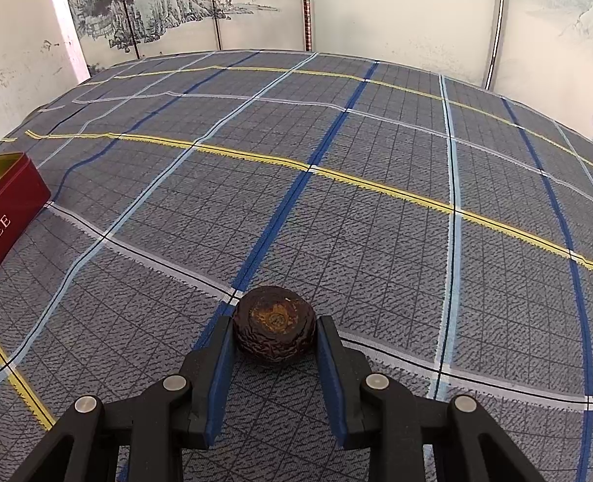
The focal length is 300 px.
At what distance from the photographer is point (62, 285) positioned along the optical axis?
0.475 feet

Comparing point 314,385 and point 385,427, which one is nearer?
point 385,427

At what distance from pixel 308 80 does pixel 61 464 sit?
0.399 meters

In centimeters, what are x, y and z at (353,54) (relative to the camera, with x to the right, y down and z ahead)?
(16.1, -50.1, 69.1)

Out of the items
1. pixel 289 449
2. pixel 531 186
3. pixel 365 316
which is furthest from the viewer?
pixel 531 186

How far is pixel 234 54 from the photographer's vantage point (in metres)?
0.461

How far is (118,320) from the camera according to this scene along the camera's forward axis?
0.430ft

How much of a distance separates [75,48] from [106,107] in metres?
1.592

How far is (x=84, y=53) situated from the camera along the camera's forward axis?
116.0 centimetres

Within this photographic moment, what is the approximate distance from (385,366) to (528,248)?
0.436 feet

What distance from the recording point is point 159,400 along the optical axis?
0.063 m

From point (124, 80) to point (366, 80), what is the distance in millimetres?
425

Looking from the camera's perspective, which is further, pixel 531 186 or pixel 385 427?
pixel 531 186

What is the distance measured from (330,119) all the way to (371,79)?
0.146 meters

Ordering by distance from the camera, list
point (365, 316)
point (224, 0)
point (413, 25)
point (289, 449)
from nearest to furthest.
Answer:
point (289, 449), point (365, 316), point (413, 25), point (224, 0)

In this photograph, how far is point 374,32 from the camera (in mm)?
621

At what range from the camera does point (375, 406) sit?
0.224 feet

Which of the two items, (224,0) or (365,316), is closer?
(365,316)

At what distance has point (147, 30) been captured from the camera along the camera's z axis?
995 mm

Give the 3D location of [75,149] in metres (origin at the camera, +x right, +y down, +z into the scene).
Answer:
(-0.250, -0.108, 0.264)

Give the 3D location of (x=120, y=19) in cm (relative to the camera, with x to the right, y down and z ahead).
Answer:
(-81.7, -108.2, 96.4)

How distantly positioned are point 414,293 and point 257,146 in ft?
0.536

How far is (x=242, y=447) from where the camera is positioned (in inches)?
3.76
